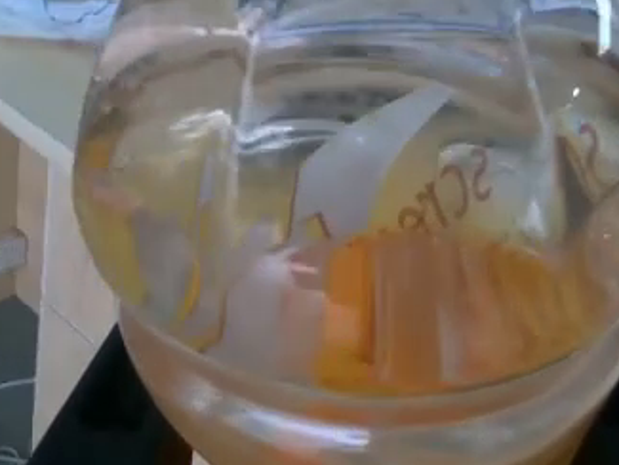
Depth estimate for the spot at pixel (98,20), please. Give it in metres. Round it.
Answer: 0.56 metres
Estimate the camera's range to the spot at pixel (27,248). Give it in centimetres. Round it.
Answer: 147 centimetres
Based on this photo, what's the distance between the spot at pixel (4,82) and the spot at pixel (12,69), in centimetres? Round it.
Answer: 3 centimetres
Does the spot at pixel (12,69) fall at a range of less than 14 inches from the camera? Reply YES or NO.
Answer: NO
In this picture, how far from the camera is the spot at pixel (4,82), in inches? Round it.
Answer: 18 inches
